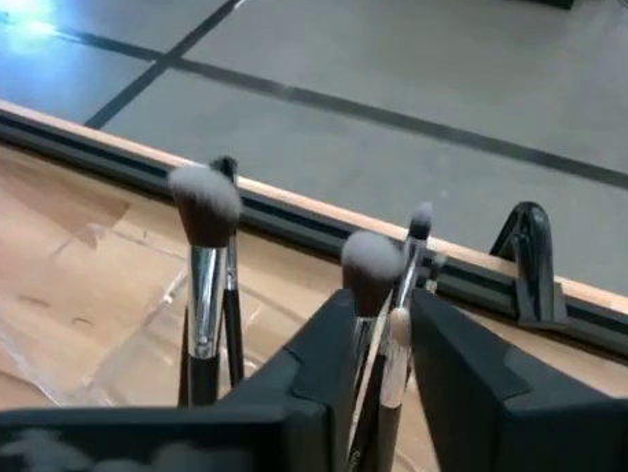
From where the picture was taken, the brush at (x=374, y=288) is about 5.1 inches away.
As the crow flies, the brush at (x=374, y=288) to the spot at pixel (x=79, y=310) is 8.2 inches.
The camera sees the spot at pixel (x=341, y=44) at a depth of 75.1 inches.
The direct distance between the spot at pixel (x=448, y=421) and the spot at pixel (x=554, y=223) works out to 56.3 inches.
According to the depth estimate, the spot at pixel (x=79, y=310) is 10.5 inches from the camera.
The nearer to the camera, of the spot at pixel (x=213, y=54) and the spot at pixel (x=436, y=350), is the spot at pixel (x=436, y=350).
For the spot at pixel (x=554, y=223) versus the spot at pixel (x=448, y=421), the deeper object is the spot at pixel (x=554, y=223).
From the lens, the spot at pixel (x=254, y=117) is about 64.7 inches away.
